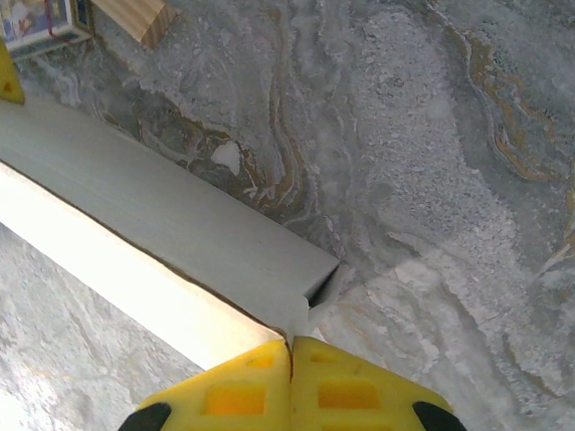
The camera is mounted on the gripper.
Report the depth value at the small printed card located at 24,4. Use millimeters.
266 mm
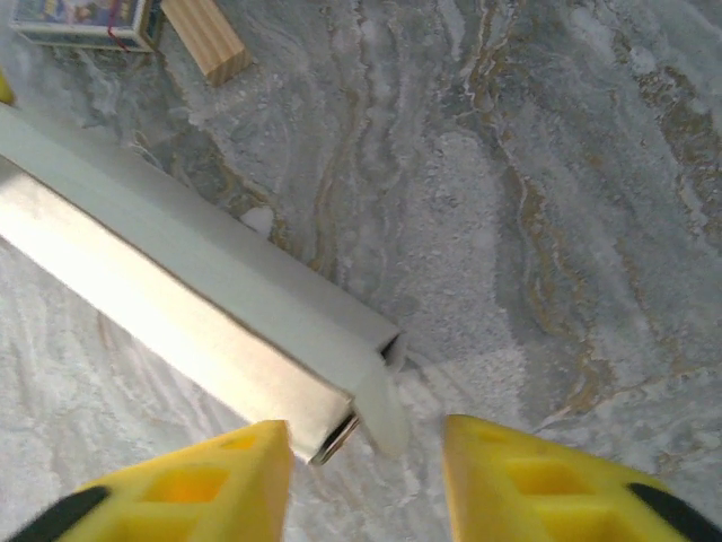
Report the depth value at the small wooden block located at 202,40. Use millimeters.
261 mm
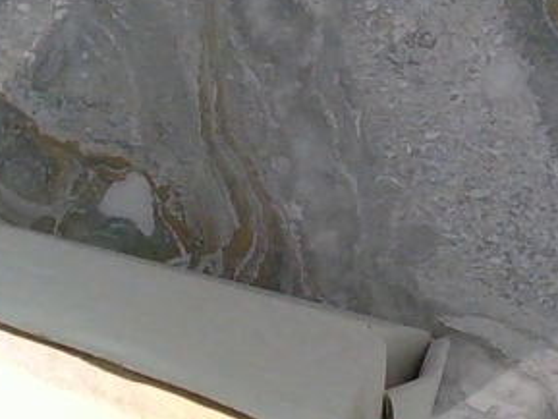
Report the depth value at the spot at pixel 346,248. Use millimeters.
234 mm
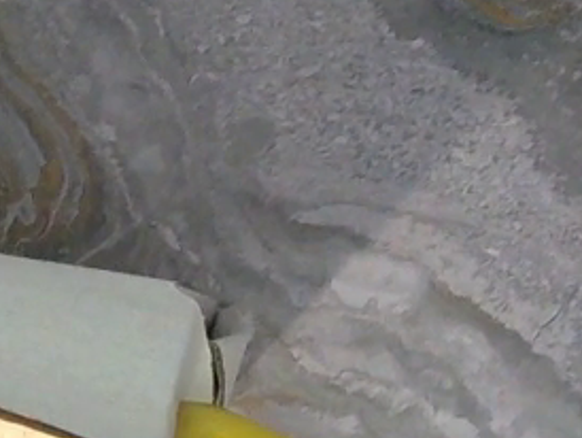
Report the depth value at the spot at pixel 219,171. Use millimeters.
226 mm
